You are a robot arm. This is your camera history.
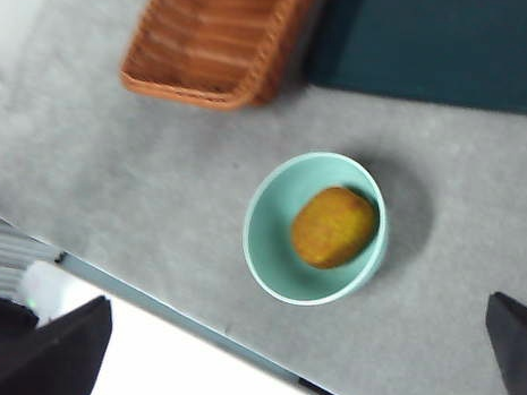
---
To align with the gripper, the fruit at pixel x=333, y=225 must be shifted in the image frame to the left.
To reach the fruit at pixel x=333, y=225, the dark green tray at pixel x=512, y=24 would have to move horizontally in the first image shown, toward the left.
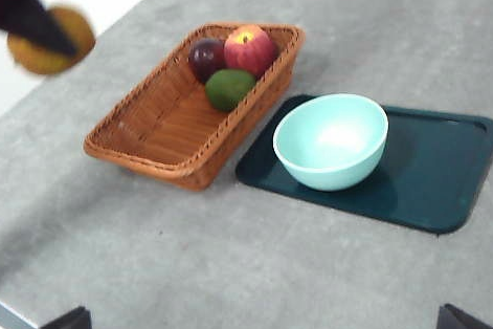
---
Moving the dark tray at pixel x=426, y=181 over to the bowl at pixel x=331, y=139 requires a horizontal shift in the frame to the left.
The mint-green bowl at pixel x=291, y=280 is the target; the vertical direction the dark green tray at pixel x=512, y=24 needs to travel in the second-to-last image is down.
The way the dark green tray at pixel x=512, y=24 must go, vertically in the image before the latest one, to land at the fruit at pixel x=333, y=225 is down.
